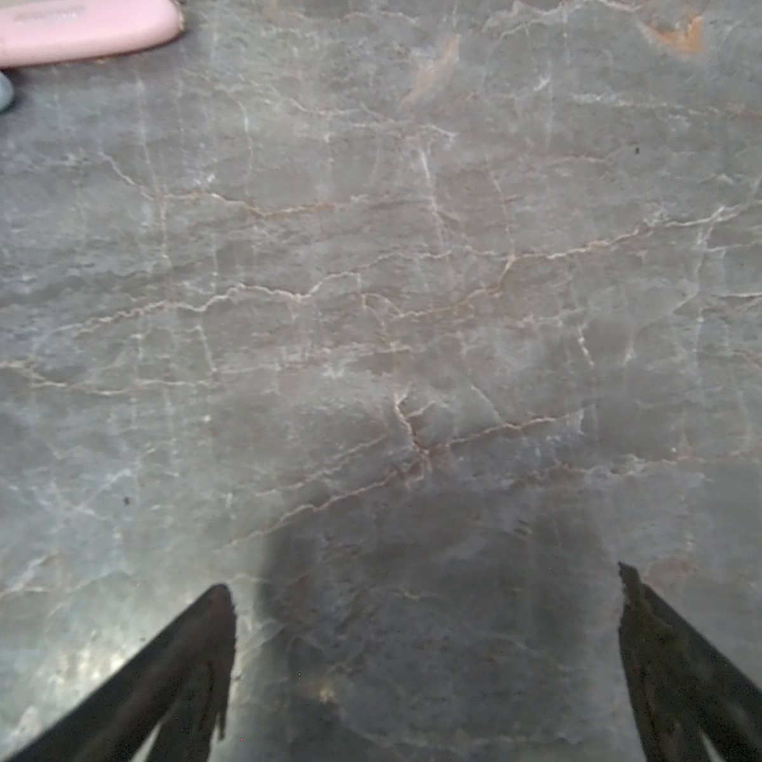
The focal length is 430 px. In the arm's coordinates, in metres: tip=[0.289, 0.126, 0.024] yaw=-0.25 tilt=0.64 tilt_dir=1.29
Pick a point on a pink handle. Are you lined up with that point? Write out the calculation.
Pink handle: at (10, 36)
Going straight down, the gripper lands at: (425, 594)
Offset right in the picture ≈ -0.115 m
Offset up in the picture ≈ 0.136 m
Picture right, in the arm's axes = (cos(yaw), sin(yaw)) = (cos(-0.25), sin(-0.25)) = (0.969, -0.247)
Picture up, in the arm's axes = (-sin(yaw), cos(yaw)) = (0.247, 0.969)
Move = offset right * picture right + offset up * picture up = -0.115 * (0.969, -0.247) + 0.136 * (0.247, 0.969) = (-0.078, 0.160) m
Target = tip + move = (0.289, 0.126) + (-0.078, 0.160) = (0.211, 0.286) m
Distance to move = sqrt((-0.078)^2 + 0.160^2) = 0.178 m
Lined up (within 0.02 m)? 0.178 >= 0.02, so no
